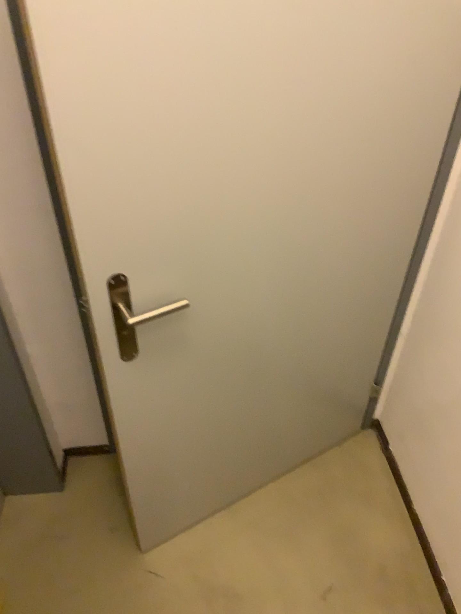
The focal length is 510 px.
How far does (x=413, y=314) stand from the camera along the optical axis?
1.62m

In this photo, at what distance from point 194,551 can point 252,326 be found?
33.1 inches

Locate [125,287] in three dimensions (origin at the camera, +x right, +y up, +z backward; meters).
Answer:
(-0.20, 0.02, -0.99)

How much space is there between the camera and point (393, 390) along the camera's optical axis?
180 cm

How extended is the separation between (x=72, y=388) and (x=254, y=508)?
740 mm

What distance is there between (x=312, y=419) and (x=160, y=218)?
3.48 feet

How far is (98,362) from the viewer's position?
108cm

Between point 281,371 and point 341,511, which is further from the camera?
point 341,511

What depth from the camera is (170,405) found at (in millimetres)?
1280

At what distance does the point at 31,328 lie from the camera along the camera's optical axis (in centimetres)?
148

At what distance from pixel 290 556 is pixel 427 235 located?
1.08 m

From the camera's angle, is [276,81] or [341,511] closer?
[276,81]

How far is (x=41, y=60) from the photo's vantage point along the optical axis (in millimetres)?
697

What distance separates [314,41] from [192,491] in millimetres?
1287

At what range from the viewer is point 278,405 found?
5.12 feet

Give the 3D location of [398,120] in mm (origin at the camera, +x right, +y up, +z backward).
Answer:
(373, 398, -1131)

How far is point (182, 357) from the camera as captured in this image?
3.94ft

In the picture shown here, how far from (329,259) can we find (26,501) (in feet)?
4.32

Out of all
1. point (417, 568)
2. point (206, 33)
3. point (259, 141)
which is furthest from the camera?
point (417, 568)

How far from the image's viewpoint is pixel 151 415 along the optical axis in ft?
4.16

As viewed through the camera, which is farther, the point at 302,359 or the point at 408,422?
the point at 408,422

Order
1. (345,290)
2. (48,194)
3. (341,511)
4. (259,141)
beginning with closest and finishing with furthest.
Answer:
(259,141) → (48,194) → (345,290) → (341,511)

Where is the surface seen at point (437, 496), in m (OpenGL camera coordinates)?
(0.62, -0.59, -1.54)
